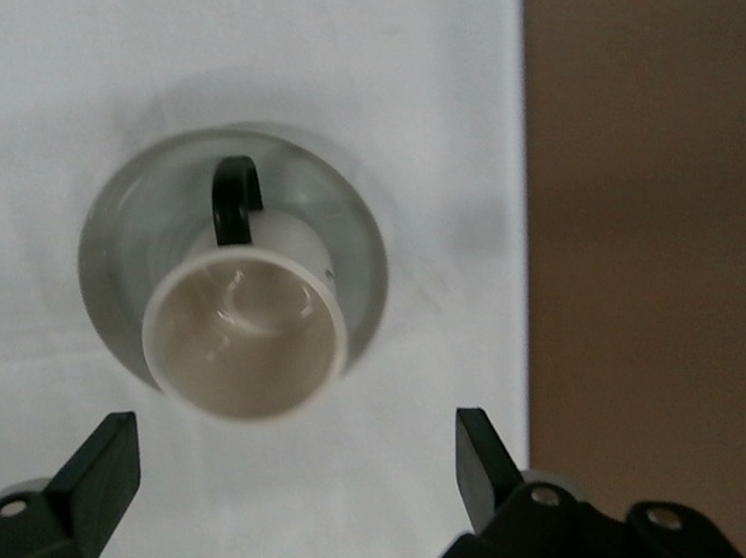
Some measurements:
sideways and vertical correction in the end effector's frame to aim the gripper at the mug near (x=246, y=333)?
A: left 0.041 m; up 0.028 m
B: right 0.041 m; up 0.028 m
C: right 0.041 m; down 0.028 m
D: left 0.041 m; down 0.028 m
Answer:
D
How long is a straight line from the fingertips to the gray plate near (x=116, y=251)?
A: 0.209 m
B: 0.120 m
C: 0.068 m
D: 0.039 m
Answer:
A
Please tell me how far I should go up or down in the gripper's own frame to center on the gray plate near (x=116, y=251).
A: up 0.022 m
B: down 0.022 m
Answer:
A
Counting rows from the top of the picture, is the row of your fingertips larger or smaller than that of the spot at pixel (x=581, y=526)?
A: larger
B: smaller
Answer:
B
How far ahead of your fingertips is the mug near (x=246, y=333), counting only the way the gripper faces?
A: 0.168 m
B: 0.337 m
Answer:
A
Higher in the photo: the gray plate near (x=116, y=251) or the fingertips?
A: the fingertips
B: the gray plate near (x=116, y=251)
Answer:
B
